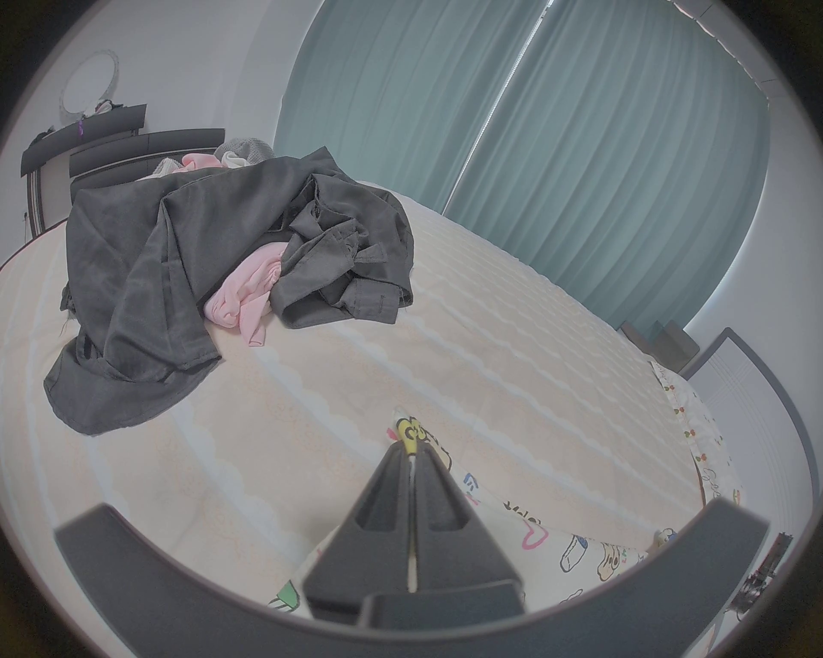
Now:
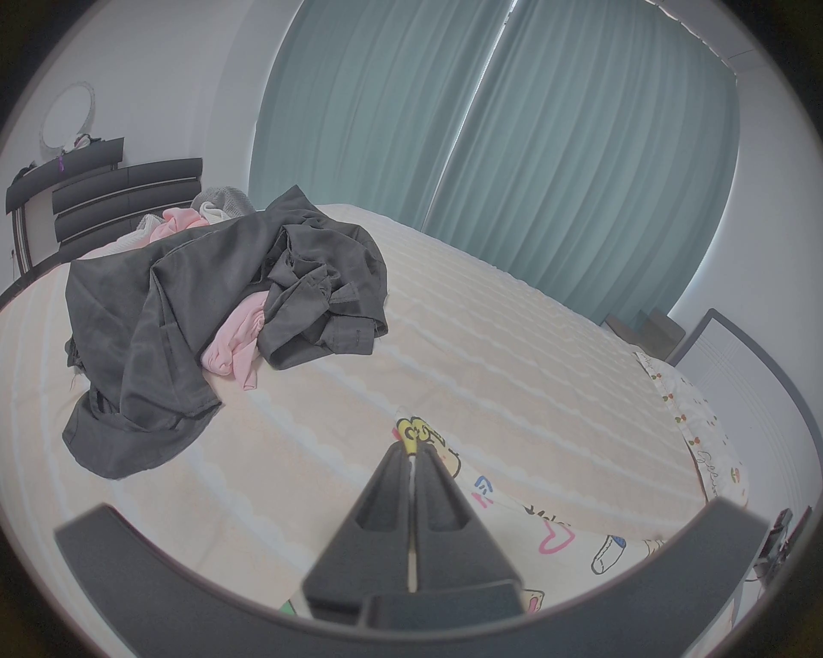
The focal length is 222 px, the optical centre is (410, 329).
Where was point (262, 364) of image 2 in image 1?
[273, 320]
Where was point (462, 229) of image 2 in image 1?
[485, 218]
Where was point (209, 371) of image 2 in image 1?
[212, 321]
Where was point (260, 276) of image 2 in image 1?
[281, 225]
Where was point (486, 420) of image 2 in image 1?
[514, 406]
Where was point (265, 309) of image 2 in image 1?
[283, 260]
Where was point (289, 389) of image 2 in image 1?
[300, 350]
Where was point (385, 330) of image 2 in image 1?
[410, 301]
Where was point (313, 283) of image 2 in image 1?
[339, 237]
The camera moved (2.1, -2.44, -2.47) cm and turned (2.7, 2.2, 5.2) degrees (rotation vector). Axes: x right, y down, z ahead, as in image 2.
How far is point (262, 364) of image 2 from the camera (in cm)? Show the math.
In image 1: (273, 320)
Lens distortion: too large to triangulate
Depth by eye ≈ 21.1 cm
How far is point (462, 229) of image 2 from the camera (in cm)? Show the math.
In image 1: (485, 218)
Lens distortion: too large to triangulate
Depth by eye ≈ 117.2 cm
